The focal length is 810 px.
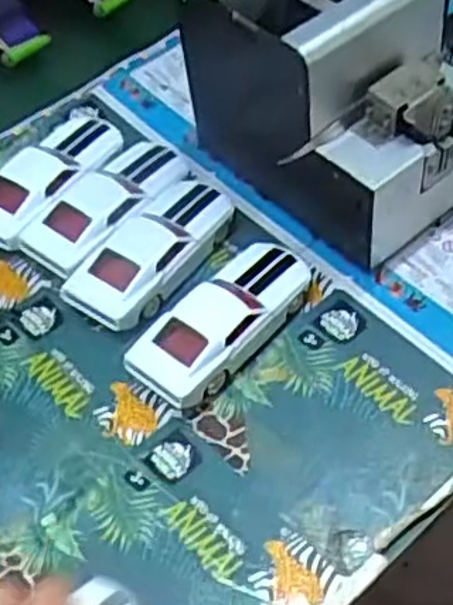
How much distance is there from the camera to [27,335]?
1.810 ft

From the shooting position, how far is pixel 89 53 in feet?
2.754

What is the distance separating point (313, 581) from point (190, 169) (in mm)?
321

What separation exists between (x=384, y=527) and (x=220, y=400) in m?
0.129

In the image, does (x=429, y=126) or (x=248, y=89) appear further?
(x=248, y=89)

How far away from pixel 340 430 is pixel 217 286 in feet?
0.386

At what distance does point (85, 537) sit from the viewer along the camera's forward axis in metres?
0.455

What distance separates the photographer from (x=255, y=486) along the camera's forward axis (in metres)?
0.462

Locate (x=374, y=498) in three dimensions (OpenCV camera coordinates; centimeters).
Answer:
(8.3, 11.0, 44.7)

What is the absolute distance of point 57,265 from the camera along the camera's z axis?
564 mm

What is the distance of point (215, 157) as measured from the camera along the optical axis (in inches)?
25.11

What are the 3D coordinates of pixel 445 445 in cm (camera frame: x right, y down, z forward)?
(12.8, 8.4, 46.4)

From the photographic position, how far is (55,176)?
59.8 centimetres

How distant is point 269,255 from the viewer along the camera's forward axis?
21.29 inches

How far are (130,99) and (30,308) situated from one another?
0.747ft

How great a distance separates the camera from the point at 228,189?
0.610 meters

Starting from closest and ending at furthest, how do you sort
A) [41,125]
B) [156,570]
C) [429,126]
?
[156,570], [429,126], [41,125]

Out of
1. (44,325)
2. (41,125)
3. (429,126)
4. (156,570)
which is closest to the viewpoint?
(156,570)

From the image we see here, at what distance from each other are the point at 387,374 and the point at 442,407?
40mm

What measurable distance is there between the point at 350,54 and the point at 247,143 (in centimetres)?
15.6

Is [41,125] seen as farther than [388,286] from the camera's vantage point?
Yes

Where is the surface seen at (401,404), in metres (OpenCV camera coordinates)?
(0.106, 0.062, 0.484)
